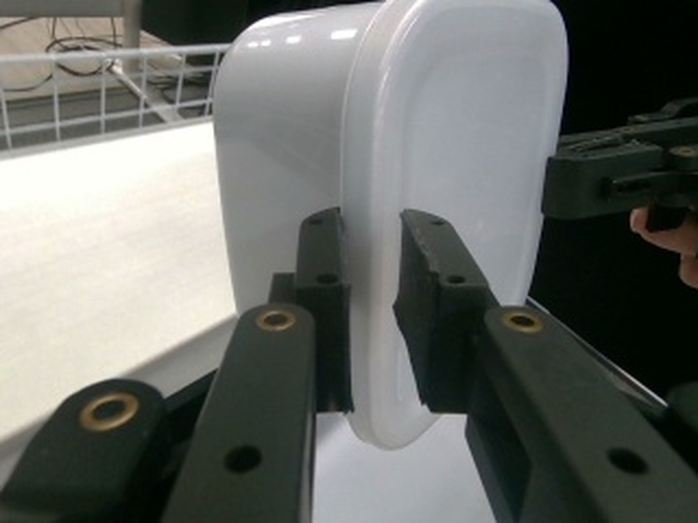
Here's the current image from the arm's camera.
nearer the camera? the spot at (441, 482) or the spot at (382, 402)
spot at (382, 402)

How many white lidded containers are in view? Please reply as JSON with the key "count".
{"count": 1}

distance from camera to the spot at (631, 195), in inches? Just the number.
7.3

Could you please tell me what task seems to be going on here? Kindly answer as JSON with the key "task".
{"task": "handling a white plastic container with two grippers, possibly to hold it or work on its lid"}

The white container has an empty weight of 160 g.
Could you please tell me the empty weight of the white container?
The white container weighs 160 g when empty.

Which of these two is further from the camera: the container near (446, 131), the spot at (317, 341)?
container near (446, 131)

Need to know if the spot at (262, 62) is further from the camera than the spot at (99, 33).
no

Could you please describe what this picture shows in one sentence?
A black gripper's jaws are positioned around the rim of a white, lidded plastic container standing on its side beside a pale surface, with another black gripper reaching in from the right.

